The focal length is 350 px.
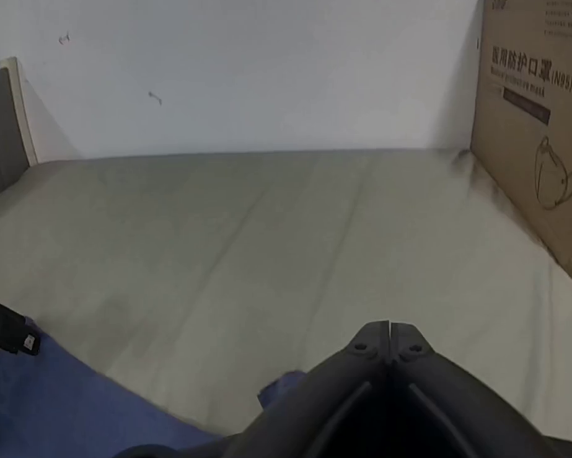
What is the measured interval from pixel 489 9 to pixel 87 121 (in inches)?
49.49

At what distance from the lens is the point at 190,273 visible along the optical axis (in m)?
0.549

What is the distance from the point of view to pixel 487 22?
0.683 metres

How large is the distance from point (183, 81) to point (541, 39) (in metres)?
0.904

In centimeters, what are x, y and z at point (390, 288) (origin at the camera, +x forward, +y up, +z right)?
(47.4, -8.5, 14.2)

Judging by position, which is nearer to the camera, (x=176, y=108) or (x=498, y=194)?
(x=498, y=194)

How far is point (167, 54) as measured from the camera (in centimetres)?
90.6

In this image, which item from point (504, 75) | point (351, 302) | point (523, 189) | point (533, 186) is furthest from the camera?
point (504, 75)

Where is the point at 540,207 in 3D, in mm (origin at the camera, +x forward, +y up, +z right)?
(518, 27, 453)

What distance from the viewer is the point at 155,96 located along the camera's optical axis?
38.51 inches

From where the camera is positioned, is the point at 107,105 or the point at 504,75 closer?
the point at 504,75

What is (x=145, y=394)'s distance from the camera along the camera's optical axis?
36.8 cm

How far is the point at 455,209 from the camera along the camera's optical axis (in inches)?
24.75

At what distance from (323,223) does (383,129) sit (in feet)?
1.442

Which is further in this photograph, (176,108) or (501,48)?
(176,108)

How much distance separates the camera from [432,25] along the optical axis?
749mm

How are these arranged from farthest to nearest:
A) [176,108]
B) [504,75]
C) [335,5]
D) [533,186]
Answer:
[176,108] → [335,5] → [504,75] → [533,186]

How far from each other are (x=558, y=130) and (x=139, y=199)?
0.861 m

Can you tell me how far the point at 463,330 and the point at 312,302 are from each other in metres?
0.199

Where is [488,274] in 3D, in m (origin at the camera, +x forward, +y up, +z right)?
(0.463, -0.076, 0.295)

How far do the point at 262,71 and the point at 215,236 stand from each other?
506mm

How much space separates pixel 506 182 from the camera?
26.23 inches

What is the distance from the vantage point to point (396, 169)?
2.662 ft
